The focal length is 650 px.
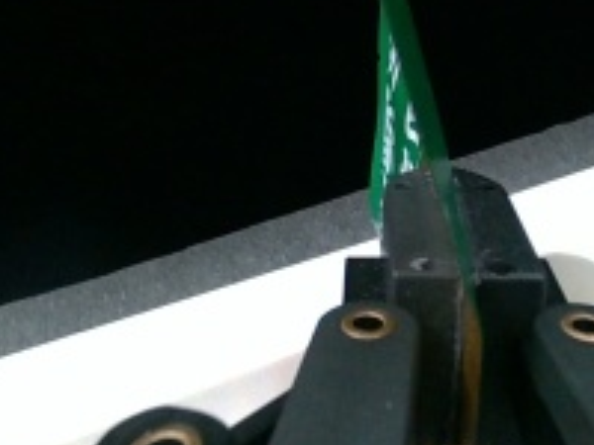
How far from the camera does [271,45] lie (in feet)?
2.865

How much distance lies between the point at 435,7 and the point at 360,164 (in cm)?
27.5

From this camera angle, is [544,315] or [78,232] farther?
[78,232]

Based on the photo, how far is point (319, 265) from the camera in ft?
1.348

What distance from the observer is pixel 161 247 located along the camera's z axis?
106.8cm

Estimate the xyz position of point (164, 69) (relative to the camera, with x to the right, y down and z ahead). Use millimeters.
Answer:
(-172, -203, 866)

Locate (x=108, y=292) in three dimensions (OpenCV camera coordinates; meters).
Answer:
(-0.372, 0.137, 1.361)

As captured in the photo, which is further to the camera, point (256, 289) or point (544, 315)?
point (256, 289)

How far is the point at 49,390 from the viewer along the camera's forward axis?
0.378 m

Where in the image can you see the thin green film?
[399,99]

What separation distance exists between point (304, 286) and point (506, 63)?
807 millimetres

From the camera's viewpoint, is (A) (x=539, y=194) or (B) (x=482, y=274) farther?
(A) (x=539, y=194)

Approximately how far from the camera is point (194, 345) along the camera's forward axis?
383 millimetres

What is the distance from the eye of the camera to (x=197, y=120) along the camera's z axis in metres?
0.926

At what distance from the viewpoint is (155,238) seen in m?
1.050

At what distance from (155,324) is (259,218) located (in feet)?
2.244

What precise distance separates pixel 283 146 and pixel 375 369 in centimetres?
93.2

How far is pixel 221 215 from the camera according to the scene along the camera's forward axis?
3.430ft
